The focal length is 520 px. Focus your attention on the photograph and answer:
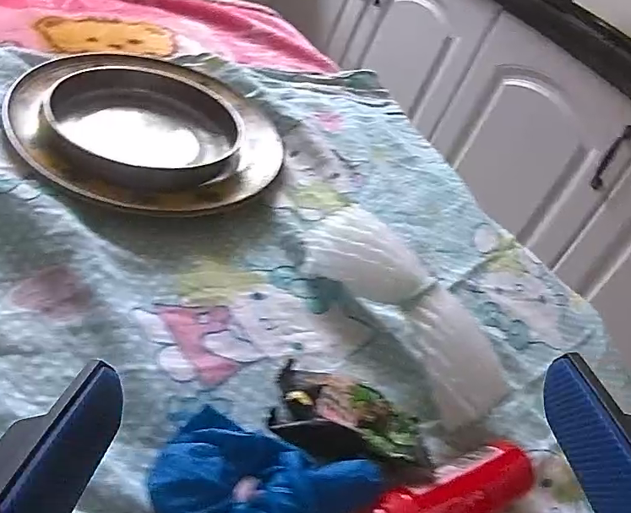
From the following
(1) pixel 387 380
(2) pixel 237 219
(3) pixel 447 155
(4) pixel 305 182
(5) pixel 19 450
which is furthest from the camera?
(3) pixel 447 155

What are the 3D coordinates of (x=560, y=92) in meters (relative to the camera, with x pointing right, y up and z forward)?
(0.437, 0.288, 0.821)

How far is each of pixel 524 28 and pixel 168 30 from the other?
68.5 cm

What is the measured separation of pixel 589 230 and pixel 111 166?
0.79 meters

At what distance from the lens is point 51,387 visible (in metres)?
0.19

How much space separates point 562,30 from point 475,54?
210mm

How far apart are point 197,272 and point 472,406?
0.15 meters

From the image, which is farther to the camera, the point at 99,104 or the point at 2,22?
the point at 2,22

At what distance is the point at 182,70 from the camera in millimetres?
399

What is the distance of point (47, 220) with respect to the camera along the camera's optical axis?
9.11 inches

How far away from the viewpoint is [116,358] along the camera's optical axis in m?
0.21

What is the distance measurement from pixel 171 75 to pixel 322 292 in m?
0.21

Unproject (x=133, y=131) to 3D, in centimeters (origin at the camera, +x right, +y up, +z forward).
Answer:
(-12.4, 8.4, 33.1)

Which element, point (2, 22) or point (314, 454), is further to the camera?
point (2, 22)

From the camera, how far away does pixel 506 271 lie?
15.19 inches

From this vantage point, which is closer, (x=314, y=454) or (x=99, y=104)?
(x=314, y=454)

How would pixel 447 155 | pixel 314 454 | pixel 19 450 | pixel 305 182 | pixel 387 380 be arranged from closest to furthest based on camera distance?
1. pixel 19 450
2. pixel 314 454
3. pixel 387 380
4. pixel 305 182
5. pixel 447 155

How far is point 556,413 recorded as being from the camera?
10.6cm

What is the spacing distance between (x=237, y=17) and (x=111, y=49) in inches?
7.99

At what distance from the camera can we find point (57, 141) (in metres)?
0.27

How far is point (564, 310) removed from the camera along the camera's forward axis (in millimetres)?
376

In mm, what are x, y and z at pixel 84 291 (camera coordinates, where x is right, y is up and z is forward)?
(-105, -17, 220)

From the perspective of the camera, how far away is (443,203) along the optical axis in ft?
1.39
